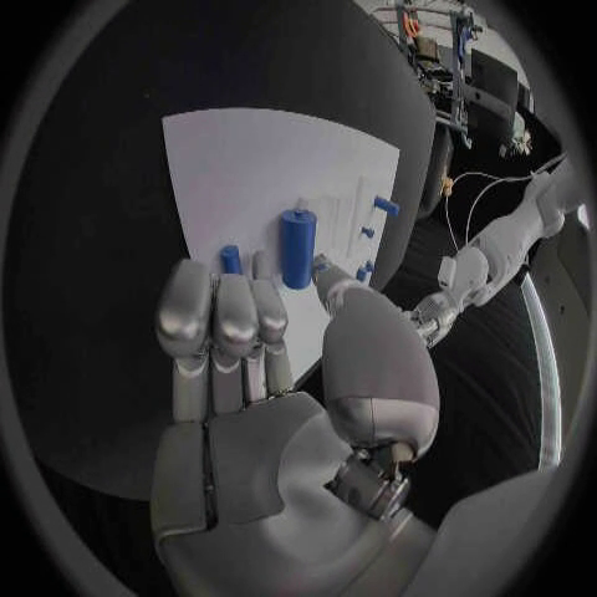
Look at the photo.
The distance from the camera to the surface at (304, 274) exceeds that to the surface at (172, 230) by 6 cm.
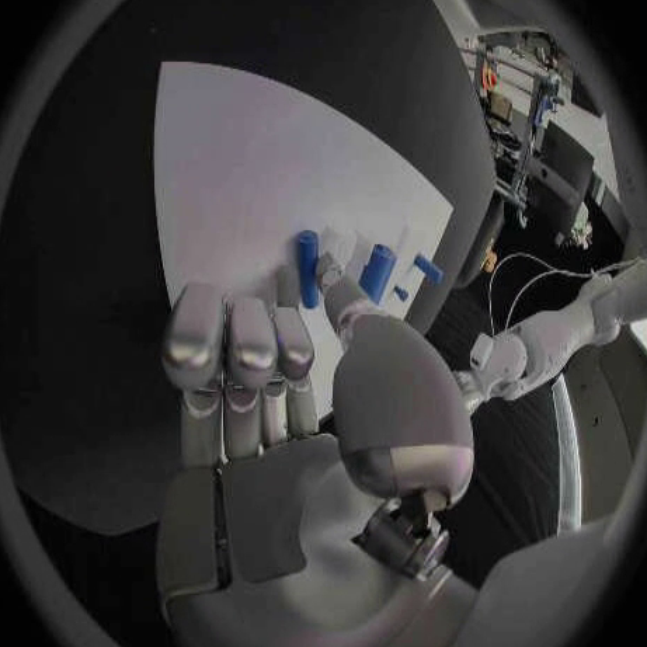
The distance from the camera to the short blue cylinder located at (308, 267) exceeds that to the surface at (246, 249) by 2 cm.
